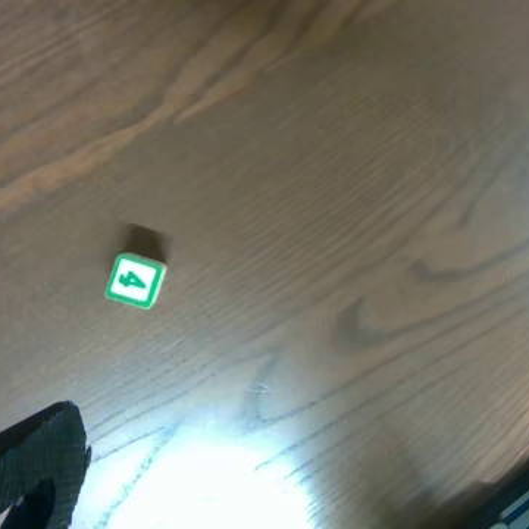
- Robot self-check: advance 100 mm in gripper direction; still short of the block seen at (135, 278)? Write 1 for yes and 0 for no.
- 1
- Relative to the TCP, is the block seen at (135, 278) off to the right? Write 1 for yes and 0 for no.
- 0
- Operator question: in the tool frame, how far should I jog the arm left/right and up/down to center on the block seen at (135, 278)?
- 114 mm left, 66 mm down
